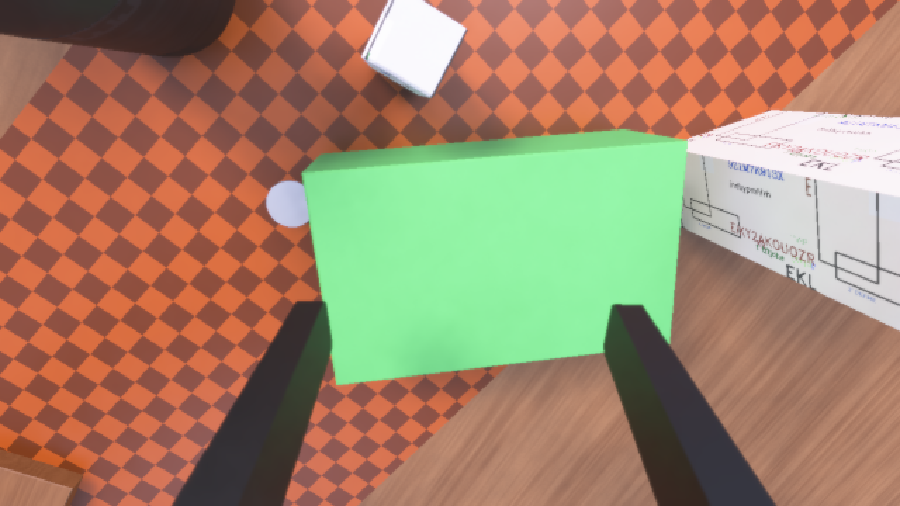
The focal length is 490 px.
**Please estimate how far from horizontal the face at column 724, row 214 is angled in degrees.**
90 degrees

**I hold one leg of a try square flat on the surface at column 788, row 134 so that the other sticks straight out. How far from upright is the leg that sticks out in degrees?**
90 degrees

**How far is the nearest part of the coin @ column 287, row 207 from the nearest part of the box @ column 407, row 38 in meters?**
0.055 metres

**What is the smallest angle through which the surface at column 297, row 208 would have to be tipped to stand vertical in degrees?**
90 degrees

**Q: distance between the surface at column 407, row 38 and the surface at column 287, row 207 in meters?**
0.104 metres

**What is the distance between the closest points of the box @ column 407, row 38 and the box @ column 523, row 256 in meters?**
0.020 metres

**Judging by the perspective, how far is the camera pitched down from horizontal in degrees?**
70 degrees

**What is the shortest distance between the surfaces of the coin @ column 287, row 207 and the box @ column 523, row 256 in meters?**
0.005 metres

